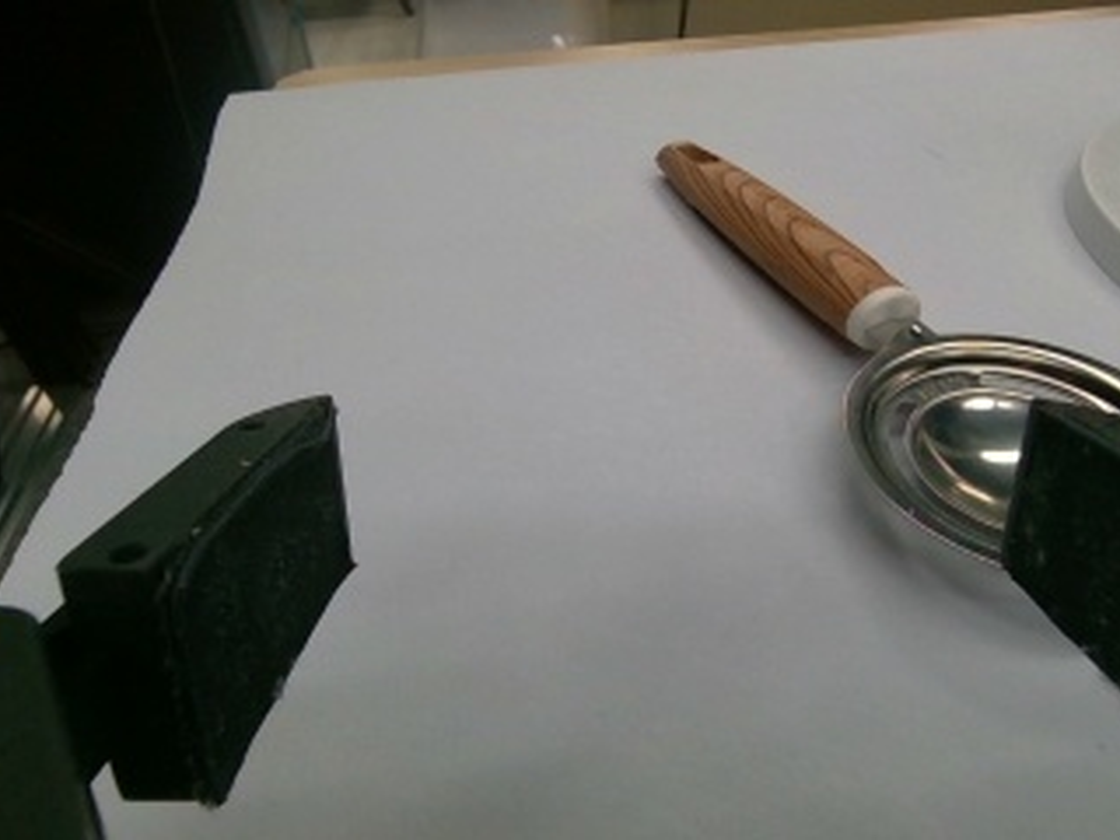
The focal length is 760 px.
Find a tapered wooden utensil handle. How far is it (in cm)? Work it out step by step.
Location: (813, 260)
Opposite edges: (760, 268), (807, 212)
Size in pixels = √((807 − 760)² + (268 − 212)²) = 73 px
Real size ≈ 2.0 cm
Distance from the camera = focal length × real size ÷ size in pixels = 760 × 2.0 ÷ 73 = 20.8 cm
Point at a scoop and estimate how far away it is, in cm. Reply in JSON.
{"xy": [939, 393], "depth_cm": 16.8}
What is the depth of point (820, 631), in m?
0.14
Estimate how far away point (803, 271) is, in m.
0.20
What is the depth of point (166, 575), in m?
0.06
